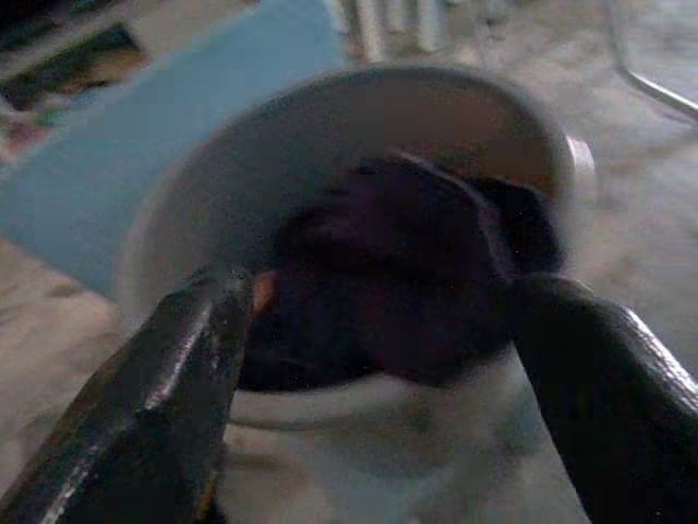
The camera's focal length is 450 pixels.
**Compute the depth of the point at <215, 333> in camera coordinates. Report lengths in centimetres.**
7.5 centimeters.

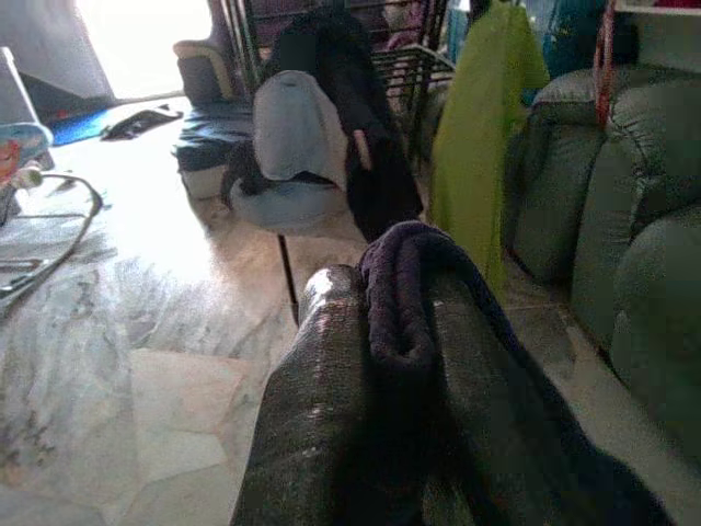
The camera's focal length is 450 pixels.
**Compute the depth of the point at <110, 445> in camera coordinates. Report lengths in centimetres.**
91.5 centimeters.

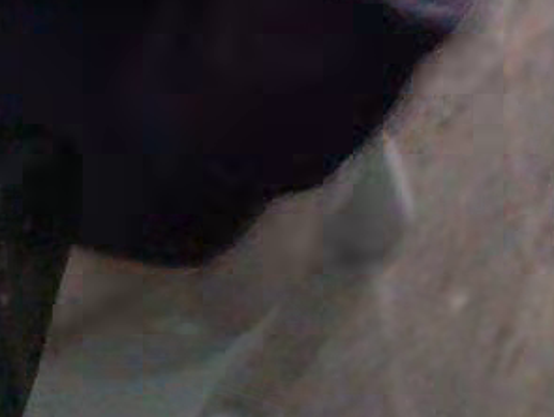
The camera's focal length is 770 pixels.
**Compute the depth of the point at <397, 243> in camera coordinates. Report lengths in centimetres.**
68.3 centimeters.

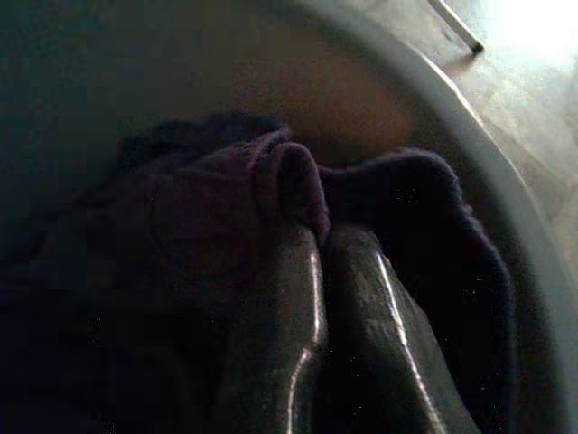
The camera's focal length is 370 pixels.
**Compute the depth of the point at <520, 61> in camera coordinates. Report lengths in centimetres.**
92.9 centimeters.

